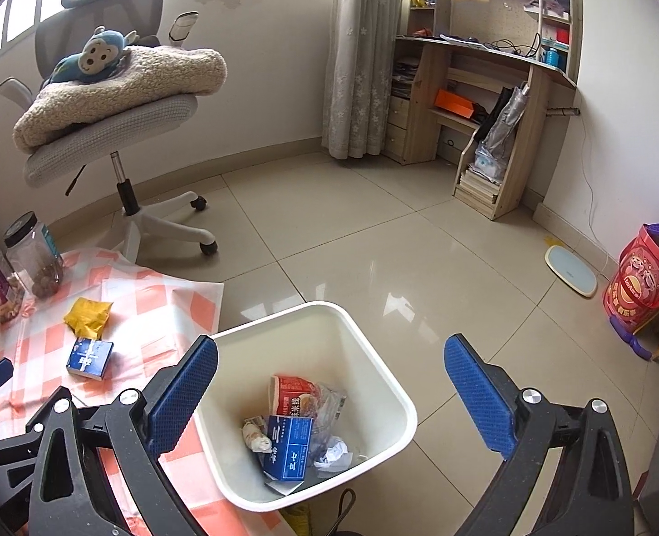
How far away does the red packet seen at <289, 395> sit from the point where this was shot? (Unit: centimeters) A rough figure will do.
About 42 cm.

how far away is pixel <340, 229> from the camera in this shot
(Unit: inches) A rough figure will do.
About 38 in.

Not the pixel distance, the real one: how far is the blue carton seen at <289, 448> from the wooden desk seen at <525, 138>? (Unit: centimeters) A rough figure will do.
About 122 cm.

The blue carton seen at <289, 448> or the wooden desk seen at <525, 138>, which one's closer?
The blue carton.

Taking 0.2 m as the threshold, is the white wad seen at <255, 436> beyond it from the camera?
Yes.

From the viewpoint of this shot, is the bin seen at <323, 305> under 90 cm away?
Yes.

